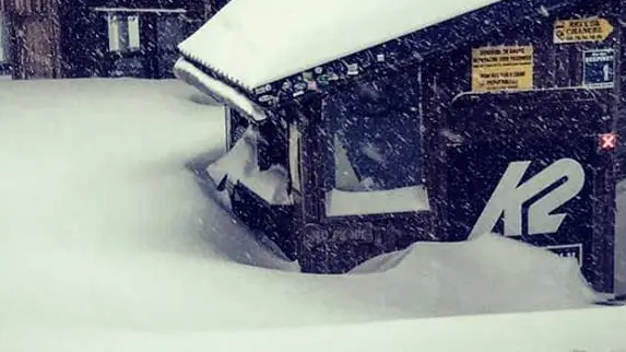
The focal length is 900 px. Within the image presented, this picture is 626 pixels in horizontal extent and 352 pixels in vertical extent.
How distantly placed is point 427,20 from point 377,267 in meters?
2.92

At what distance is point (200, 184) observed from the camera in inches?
554

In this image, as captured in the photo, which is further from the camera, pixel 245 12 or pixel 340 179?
pixel 245 12

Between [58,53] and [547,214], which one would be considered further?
[58,53]

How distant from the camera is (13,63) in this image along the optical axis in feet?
76.4

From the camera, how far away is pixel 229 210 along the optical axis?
1330cm

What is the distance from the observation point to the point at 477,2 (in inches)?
408

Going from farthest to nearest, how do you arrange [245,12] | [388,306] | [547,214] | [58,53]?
[58,53]
[245,12]
[547,214]
[388,306]

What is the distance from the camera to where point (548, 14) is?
10.5m

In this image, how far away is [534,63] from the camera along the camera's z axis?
10.8 meters

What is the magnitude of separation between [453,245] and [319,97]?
236 cm

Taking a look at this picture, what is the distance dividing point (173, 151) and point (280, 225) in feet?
16.8

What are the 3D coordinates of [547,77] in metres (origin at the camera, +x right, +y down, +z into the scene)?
(2.86, -1.21, 10.85)

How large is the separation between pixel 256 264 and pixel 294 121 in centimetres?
187

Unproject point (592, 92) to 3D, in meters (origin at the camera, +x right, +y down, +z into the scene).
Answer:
(3.45, -1.04, 10.92)

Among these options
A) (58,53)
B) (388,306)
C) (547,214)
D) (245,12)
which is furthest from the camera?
(58,53)

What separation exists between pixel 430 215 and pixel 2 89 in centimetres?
1455

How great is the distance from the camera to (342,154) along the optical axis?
1092 centimetres

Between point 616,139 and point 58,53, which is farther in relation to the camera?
point 58,53

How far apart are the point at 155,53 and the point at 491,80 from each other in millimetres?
14350

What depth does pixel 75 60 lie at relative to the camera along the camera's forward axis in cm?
2270

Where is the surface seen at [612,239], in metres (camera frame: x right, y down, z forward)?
(3.93, 0.84, 11.55)

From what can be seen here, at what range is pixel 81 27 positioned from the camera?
22469 millimetres
